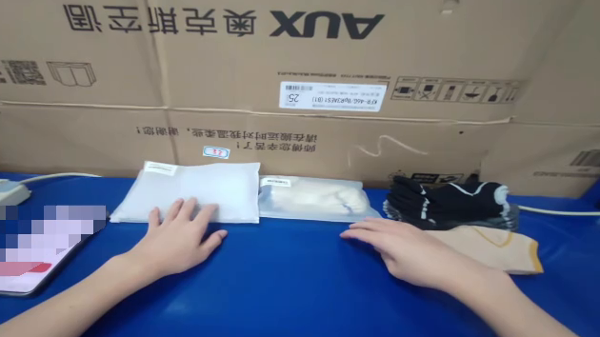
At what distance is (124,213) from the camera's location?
1.355 ft

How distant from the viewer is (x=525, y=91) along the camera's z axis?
481 millimetres

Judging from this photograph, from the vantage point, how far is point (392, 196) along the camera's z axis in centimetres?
46.4

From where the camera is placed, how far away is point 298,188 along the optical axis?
1.589ft

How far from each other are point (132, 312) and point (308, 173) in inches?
14.41

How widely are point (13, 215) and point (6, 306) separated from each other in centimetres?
22.9

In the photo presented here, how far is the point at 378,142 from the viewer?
50.7cm

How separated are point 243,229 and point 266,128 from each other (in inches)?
8.10

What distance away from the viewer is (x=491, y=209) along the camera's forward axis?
1.579 feet

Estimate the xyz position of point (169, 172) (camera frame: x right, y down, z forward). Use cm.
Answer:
(-21.3, 0.9, 47.7)

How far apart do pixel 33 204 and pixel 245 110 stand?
400mm

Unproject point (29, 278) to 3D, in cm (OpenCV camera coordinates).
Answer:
(-29.2, 15.7, 29.5)

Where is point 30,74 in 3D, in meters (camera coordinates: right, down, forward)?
(-0.380, -0.176, 0.404)

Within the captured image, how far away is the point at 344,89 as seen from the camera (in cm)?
43.8

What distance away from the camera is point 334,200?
475mm

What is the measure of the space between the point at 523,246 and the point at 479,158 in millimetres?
215

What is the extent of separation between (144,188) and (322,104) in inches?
12.70

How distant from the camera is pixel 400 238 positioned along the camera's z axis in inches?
12.99
